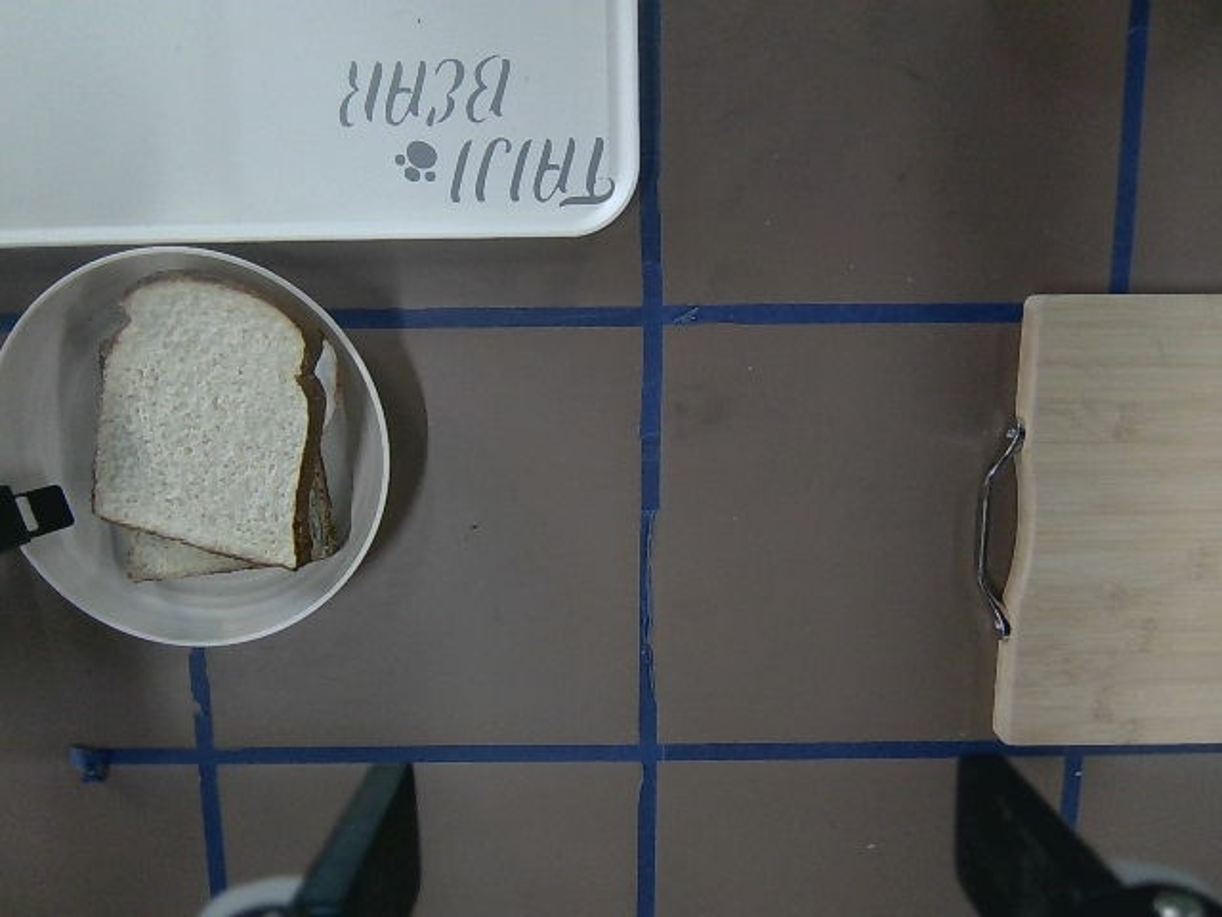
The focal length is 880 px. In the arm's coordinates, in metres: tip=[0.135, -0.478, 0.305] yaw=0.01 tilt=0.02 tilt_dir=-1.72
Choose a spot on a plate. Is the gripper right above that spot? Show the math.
Plate: at (48, 354)
Spot straight below the gripper: (641, 503)
Offset right in the image ≈ -0.294 m
Offset up in the image ≈ 0.084 m
Image right, in the arm's axes = (cos(yaw), sin(yaw)) = (cos(0.01), sin(0.01)) = (1.000, 0.010)
Image up, in the arm's axes = (-sin(yaw), cos(yaw)) = (-0.010, 1.000)
Move = offset right × image right + offset up × image up = -0.294 × (1.000, 0.010) + 0.084 × (-0.010, 1.000) = (-0.295, 0.081) m
Goal = tip + move = (0.135, -0.478) + (-0.295, 0.081) = (-0.160, -0.397) m
Distance to move = √((-0.295)² + 0.081²) = 0.306 m
Lined up (within 0.02 m)? 0.306 ≥ 0.02, so no
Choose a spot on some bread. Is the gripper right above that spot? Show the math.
Bread: at (210, 421)
Spot straight below the gripper: (641, 503)
Offset right in the image ≈ -0.202 m
Offset up in the image ≈ 0.051 m
Image right, in the arm's axes = (cos(yaw), sin(yaw)) = (cos(0.01), sin(0.01)) = (1.000, 0.010)
Image up, in the arm's axes = (-sin(yaw), cos(yaw)) = (-0.010, 1.000)
Move = offset right × image right + offset up × image up = -0.202 × (1.000, 0.010) + 0.051 × (-0.010, 1.000) = (-0.203, 0.049) m
Goal = tip + move = (0.135, -0.478) + (-0.203, 0.049) = (-0.068, -0.429) m
Distance to move = √((-0.203)² + 0.049²) = 0.209 m
Lined up (within 0.02 m)? 0.209 ≥ 0.02, so no
